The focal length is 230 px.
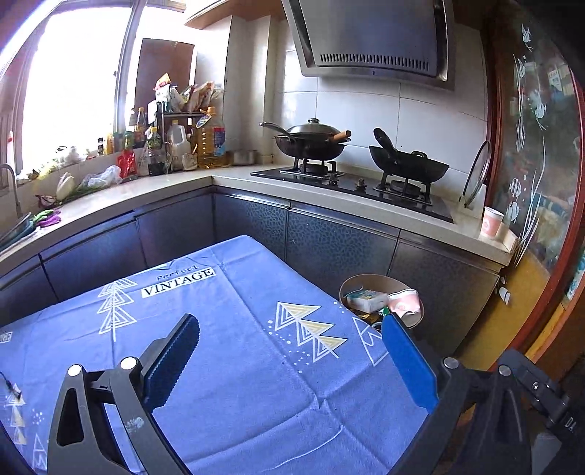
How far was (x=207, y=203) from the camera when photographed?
91.8 cm

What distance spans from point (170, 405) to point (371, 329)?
1.109 feet

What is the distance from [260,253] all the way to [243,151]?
2.792ft

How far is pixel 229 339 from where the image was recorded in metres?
0.330

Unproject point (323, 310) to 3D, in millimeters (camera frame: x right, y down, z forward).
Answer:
(62, 106, 394)

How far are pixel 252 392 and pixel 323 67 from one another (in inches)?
48.46

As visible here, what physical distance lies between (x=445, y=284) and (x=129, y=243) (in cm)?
104.8

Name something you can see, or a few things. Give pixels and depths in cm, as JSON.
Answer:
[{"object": "white packet", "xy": [368, 299], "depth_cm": 48.3}, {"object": "blue tablecloth", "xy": [234, 351], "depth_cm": 31.1}, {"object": "dark cabinet doors", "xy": [340, 252], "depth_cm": 72.1}]

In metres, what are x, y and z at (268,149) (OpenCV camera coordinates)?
(-0.126, -0.614, 1.256)

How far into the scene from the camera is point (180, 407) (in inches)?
8.52

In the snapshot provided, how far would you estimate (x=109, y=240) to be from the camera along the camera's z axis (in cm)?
56.6

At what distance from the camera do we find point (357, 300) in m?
0.514

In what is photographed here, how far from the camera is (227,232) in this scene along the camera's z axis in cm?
97.5

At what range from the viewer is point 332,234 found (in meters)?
0.710

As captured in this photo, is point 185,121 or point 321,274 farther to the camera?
point 185,121

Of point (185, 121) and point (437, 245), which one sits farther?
point (185, 121)

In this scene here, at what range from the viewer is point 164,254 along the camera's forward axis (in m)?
0.795

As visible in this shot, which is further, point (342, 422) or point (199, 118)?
point (199, 118)
